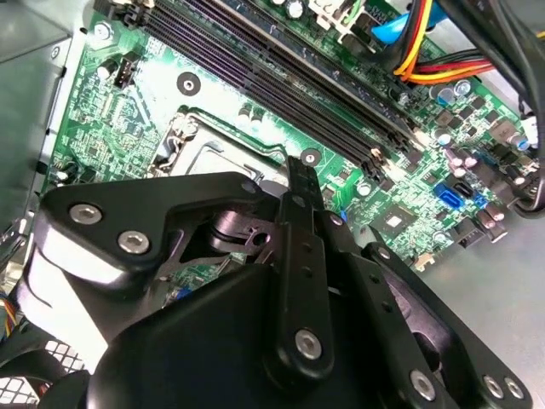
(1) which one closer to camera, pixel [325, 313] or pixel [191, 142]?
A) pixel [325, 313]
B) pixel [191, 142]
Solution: A) pixel [325, 313]
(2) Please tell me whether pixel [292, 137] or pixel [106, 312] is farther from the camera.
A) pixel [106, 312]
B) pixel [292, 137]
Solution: B) pixel [292, 137]
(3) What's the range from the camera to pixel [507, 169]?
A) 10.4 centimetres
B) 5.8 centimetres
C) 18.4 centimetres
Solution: C) 18.4 centimetres
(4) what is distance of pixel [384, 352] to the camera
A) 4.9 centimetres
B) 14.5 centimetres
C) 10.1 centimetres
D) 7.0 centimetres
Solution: D) 7.0 centimetres
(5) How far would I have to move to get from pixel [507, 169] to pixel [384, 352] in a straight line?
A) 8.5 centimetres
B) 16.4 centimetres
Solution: B) 16.4 centimetres
